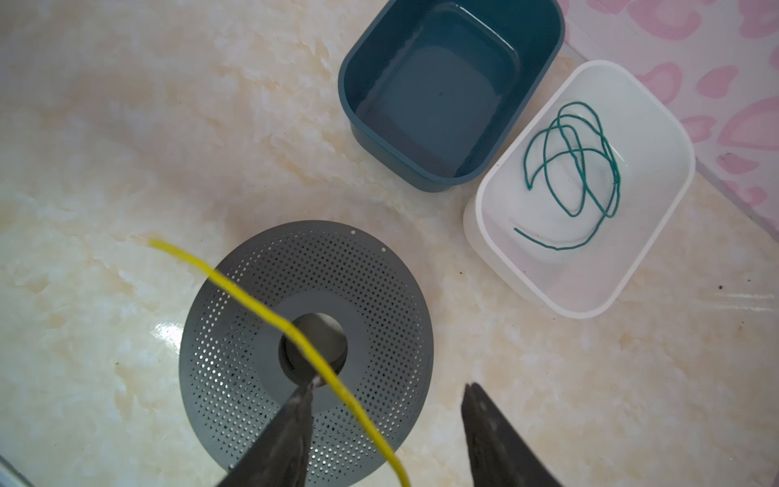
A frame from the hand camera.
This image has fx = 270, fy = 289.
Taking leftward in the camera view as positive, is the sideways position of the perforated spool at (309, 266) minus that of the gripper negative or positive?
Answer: positive
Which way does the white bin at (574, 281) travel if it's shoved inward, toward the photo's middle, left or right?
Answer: left
